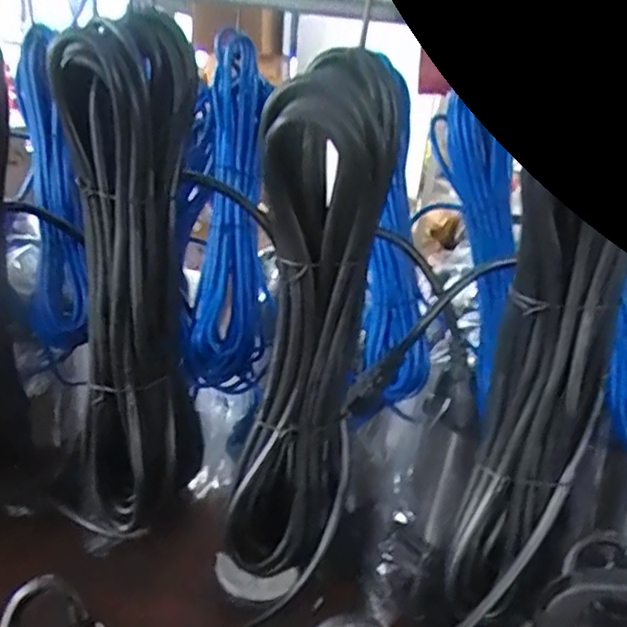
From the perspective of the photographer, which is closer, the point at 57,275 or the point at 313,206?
the point at 313,206

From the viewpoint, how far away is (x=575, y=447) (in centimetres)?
42.5

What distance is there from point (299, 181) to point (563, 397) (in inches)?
8.13

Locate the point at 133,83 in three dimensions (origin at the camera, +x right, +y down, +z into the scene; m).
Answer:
(-0.103, -0.133, 0.380)

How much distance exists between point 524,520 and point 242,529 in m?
0.194

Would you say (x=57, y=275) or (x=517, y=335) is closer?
(x=517, y=335)

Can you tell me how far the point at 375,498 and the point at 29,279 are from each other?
0.533 meters

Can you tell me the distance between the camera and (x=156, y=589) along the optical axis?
0.908 m

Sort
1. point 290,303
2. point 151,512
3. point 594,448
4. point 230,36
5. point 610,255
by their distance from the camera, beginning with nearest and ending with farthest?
point 610,255, point 290,303, point 230,36, point 594,448, point 151,512

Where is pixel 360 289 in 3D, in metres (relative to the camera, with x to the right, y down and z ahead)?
(0.030, -0.016, 0.424)

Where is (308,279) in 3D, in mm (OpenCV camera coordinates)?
(-3, -21, 412)

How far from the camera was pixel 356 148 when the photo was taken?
36.7cm

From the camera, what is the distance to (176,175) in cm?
42.8

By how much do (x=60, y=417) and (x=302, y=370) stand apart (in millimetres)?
591

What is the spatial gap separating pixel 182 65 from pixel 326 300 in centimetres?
16.9

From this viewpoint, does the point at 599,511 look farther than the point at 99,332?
Yes

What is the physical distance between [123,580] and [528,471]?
671 mm

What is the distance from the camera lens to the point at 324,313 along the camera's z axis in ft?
1.393

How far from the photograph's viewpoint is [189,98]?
1.381ft

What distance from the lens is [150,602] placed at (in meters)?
0.902

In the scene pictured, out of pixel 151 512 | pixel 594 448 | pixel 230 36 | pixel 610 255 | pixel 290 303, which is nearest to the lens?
pixel 610 255

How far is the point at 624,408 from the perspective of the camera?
0.682 meters

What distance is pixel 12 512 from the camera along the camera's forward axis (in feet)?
3.071
